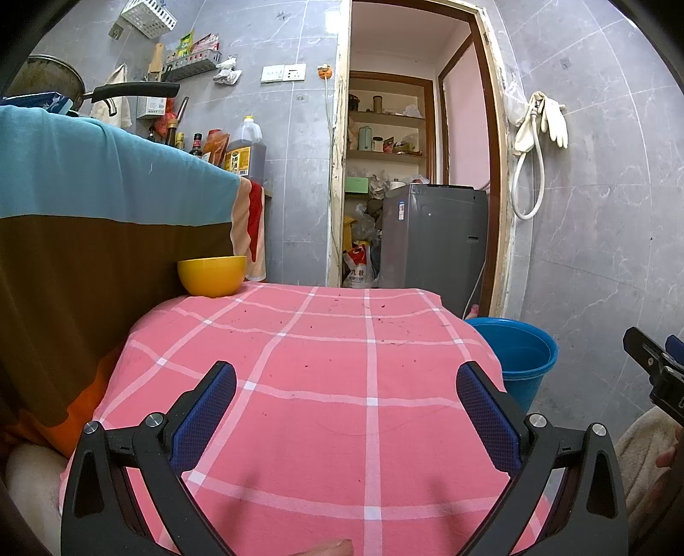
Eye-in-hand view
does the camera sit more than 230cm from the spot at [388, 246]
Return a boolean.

False

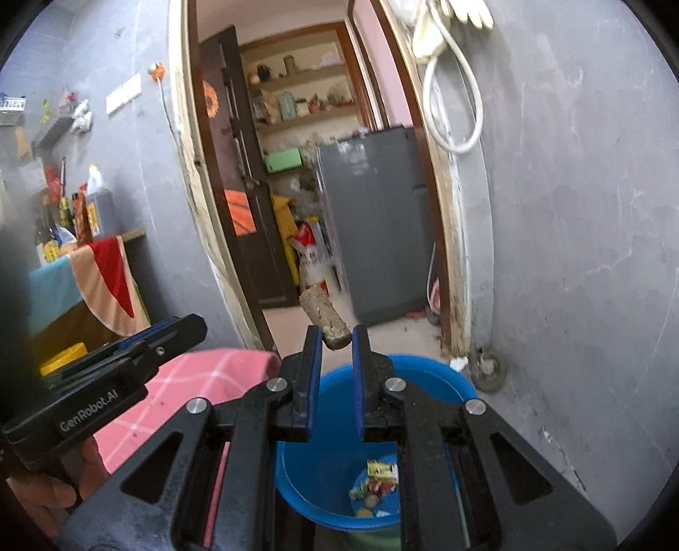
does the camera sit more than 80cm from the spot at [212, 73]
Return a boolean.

True

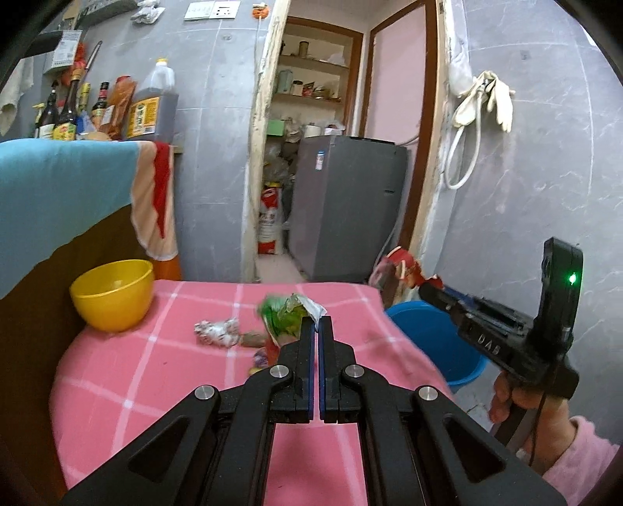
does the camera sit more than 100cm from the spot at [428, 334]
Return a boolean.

False

